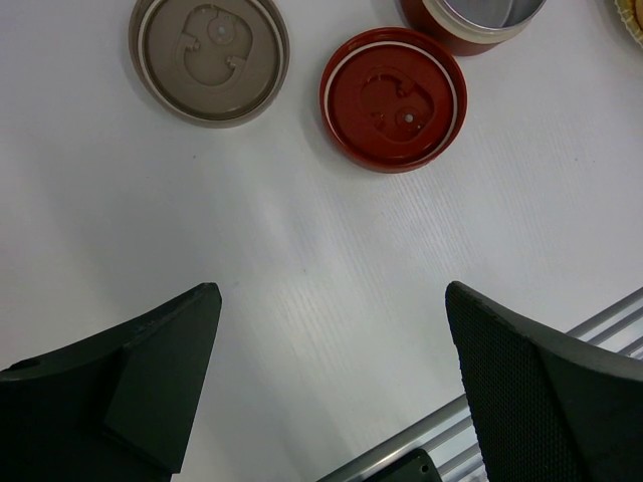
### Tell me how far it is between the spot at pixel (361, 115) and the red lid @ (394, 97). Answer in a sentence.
Measured in 3D, the distance from the spot at pixel (361, 115) to the red lid @ (394, 97) is 3.3 cm.

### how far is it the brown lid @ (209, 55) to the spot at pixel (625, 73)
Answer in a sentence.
The distance separating the brown lid @ (209, 55) and the spot at pixel (625, 73) is roughly 39.7 cm.

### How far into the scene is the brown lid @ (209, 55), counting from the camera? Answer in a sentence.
The brown lid @ (209, 55) has a depth from the camera of 30.1 cm.

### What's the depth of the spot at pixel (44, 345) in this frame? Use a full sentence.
The distance from the camera to the spot at pixel (44, 345) comes out to 29.5 cm.

